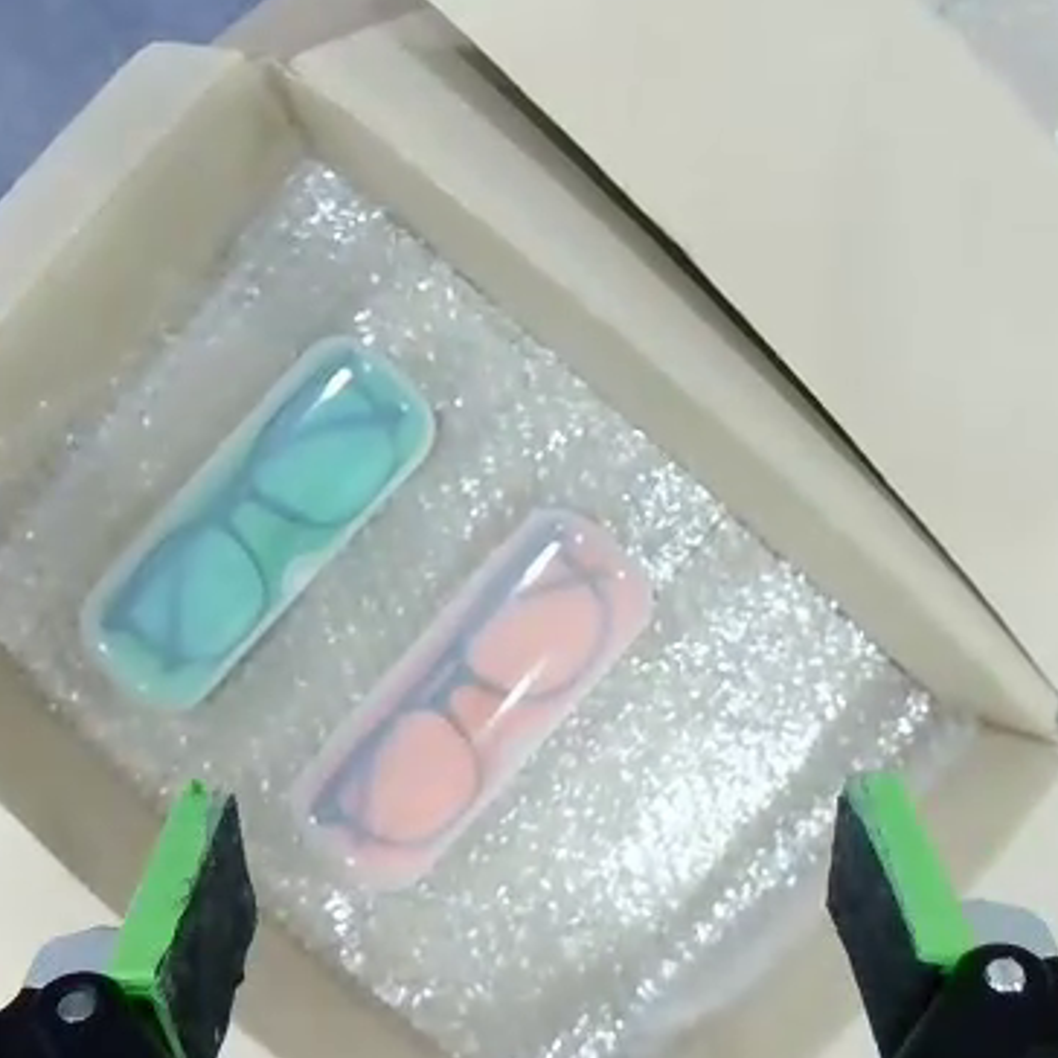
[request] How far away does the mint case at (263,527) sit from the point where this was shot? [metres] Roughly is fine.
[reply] 0.42 m.
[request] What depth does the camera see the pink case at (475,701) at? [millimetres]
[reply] 414 mm.
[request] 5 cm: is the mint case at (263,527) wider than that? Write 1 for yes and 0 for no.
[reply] 1
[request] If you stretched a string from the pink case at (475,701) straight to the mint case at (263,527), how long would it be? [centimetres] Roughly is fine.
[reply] 11 cm
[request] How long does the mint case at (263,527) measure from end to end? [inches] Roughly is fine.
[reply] Roughly 7 in.
